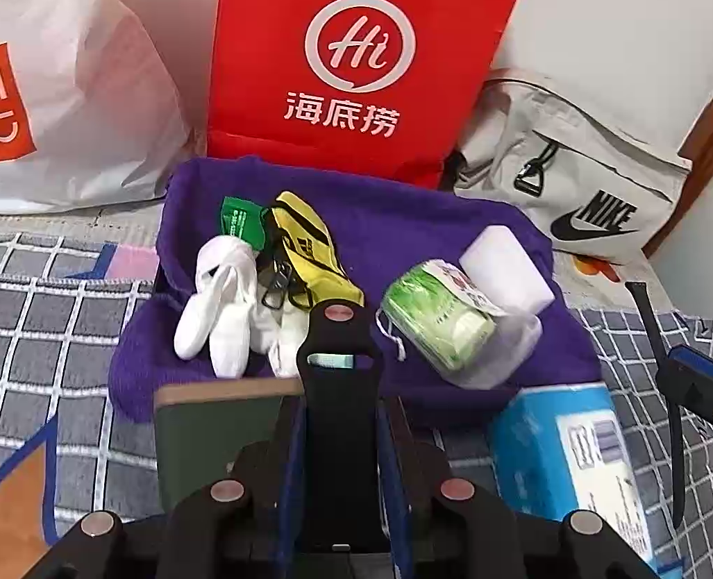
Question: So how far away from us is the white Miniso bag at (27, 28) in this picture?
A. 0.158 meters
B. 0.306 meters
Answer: A

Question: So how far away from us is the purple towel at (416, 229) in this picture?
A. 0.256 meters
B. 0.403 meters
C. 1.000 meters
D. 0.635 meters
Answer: B

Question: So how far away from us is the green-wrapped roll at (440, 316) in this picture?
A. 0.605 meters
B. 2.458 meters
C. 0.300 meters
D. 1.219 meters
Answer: C

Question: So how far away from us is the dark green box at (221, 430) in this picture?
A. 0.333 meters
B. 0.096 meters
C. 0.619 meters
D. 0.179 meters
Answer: D

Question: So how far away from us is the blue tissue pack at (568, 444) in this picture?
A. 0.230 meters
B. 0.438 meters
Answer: A

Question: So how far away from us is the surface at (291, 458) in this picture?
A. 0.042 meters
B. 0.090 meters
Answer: B

